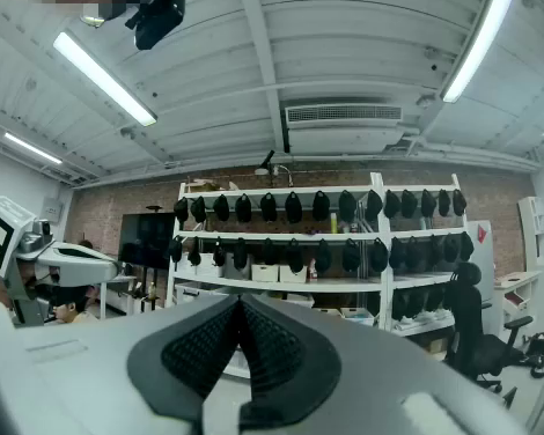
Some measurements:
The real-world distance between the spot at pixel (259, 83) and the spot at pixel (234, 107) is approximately 0.4 metres.
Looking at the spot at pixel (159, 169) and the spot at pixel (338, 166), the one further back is the spot at pixel (159, 169).
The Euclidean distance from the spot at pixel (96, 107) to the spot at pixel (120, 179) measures 1.9 metres.
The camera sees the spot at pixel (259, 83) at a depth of 1.5 metres.
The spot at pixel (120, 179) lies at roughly 2.7 metres from the camera.
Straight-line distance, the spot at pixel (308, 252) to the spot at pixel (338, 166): 1.2 metres.
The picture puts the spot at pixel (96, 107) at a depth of 1.2 metres.
